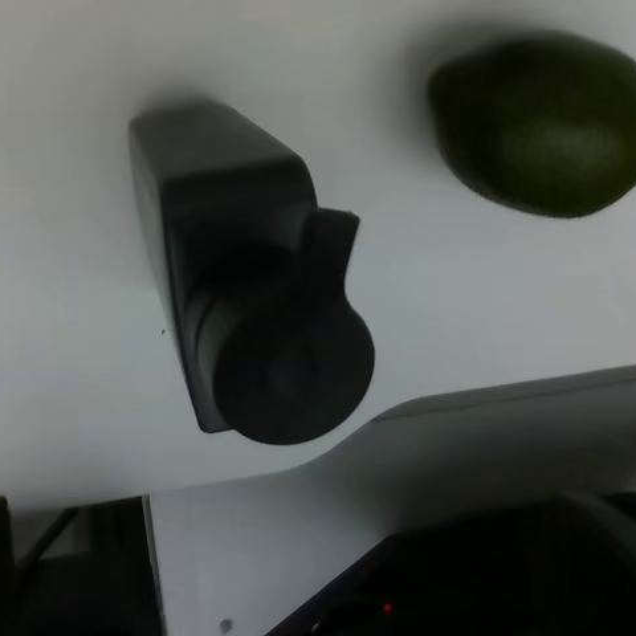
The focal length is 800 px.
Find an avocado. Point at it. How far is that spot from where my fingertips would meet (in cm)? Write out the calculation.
Where the fingertips would meet: at (276, 518), depth ≈ 12.4 cm
Avocado: at (546, 126), depth ≈ 24.7 cm
Ahead = object depth - fingertip depth = 24.7 - 12.4 = 12.3 cm
Right of the fingertips ≈ 8.5 cm
Down from the fingertips ≈ -9.0 cm
Straight-line distance = √(ahead² + right² + down²) = √(12.3² + 8.5² + (-9.0)²) = 17.5 cm
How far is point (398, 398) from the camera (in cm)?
34.0
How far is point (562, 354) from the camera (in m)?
0.350
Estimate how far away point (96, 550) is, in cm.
34.4
